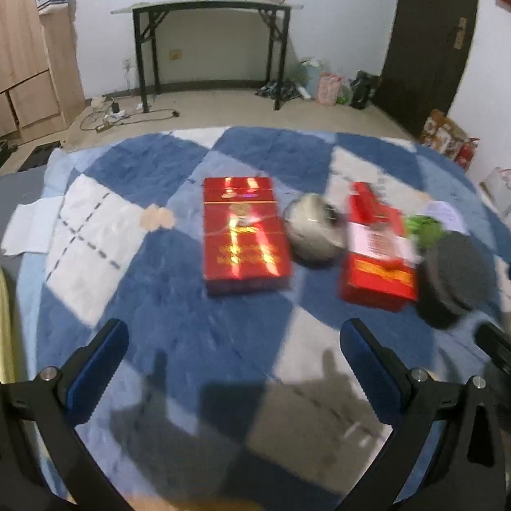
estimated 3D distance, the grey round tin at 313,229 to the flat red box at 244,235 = 4.6 centimeters
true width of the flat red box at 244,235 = 5.6 centimeters
